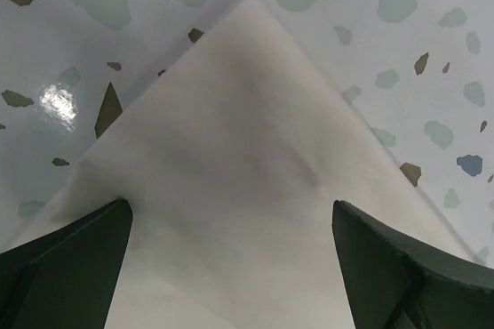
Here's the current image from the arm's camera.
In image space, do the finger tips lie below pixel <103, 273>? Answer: no
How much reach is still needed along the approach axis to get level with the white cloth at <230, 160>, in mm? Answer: 21 mm
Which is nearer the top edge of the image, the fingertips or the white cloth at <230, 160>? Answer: the white cloth at <230, 160>
